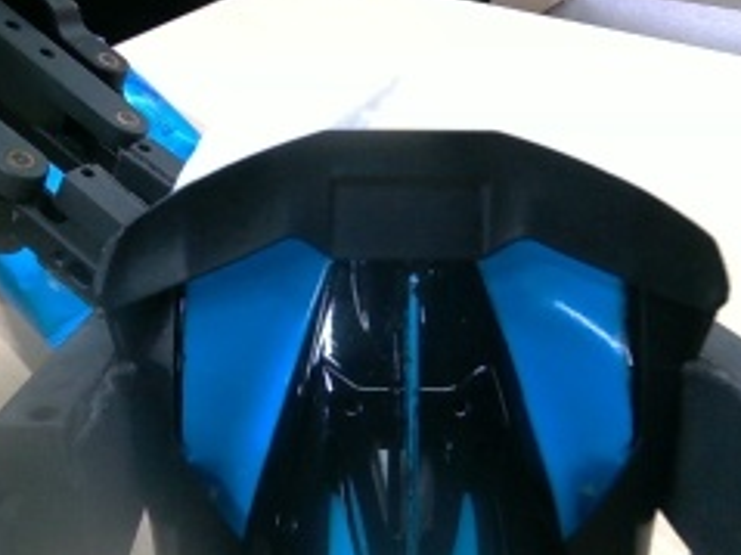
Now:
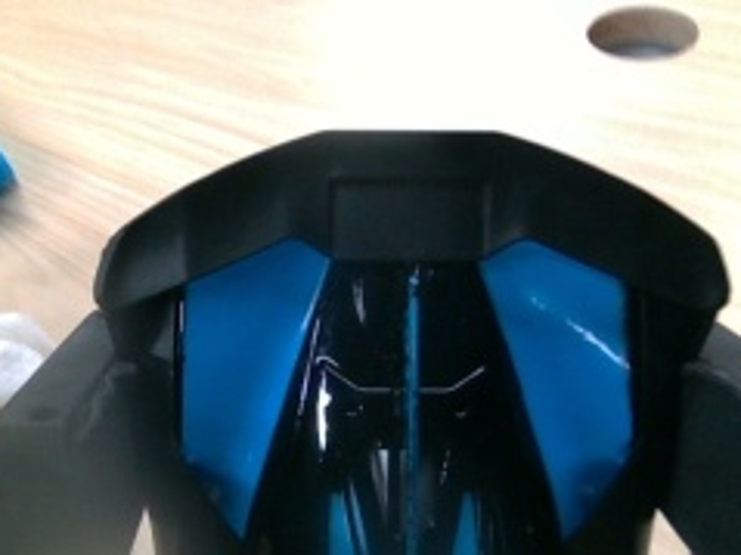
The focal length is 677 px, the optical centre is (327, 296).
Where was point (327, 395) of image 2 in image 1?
moved
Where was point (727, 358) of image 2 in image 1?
on the gripper
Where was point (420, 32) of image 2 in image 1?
[690, 154]
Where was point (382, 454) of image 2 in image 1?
moved
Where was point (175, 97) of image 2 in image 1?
hidden
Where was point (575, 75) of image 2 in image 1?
out of view
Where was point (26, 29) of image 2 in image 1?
[270, 90]
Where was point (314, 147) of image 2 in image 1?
on the gripper
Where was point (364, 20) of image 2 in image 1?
[625, 131]
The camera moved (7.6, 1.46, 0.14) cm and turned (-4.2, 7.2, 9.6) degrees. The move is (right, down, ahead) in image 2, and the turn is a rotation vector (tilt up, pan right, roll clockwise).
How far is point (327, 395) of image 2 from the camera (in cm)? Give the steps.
In image 1: it moved, so can't triangulate
Estimated depth ~ 7.6 cm
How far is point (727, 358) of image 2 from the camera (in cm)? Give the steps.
In image 1: it moves with the camera, so can't triangulate
Estimated depth ~ 7.6 cm
